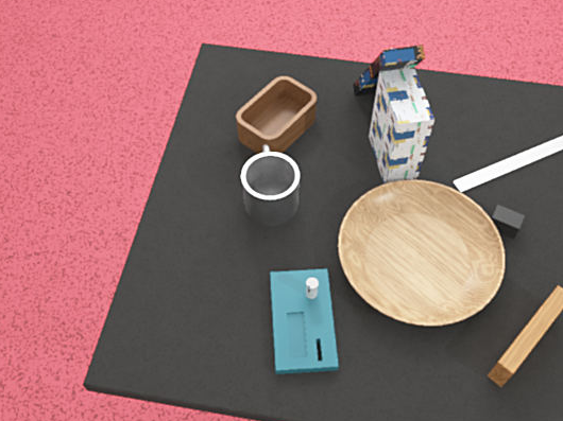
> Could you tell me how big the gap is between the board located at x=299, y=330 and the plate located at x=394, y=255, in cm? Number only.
2.3
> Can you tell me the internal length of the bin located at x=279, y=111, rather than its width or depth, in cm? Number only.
11.1
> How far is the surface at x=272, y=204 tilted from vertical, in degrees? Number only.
1
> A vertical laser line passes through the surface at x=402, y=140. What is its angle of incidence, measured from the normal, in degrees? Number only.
90
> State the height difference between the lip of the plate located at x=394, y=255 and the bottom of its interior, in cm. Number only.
2.9
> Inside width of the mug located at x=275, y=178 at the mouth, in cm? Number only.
7.2
